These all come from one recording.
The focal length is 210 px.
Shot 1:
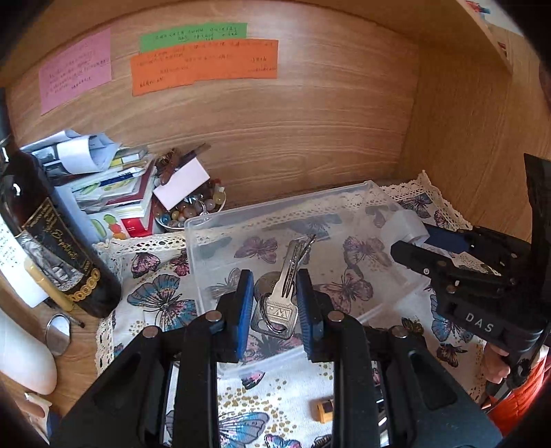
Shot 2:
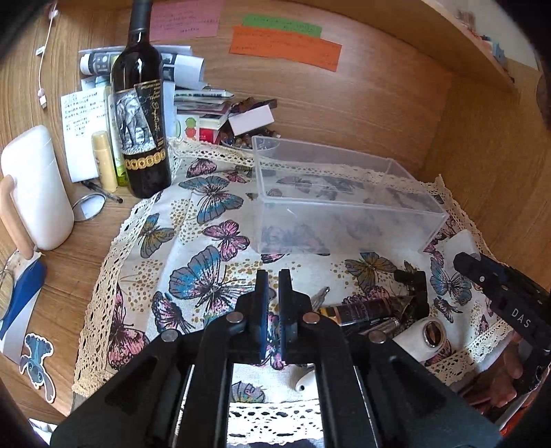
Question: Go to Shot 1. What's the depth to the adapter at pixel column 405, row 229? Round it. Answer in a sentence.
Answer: It's 15 centimeters away.

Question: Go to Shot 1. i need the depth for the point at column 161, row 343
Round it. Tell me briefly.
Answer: Estimated at 6 centimeters.

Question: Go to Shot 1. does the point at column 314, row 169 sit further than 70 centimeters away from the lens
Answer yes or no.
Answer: No

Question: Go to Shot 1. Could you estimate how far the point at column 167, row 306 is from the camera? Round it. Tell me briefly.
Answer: Looks like 20 centimeters.

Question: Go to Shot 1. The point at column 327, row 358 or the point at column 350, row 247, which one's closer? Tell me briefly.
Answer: Should be the point at column 327, row 358.

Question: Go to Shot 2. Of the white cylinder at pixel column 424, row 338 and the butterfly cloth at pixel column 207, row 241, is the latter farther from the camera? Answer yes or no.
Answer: Yes

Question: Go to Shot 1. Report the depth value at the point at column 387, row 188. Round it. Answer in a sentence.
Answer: I'd say 37 centimeters.

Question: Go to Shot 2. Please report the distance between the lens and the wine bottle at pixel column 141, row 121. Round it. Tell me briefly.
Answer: 20 centimeters from the camera.

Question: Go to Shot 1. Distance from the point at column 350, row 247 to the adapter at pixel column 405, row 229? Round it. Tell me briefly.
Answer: Around 14 centimeters, point to point.

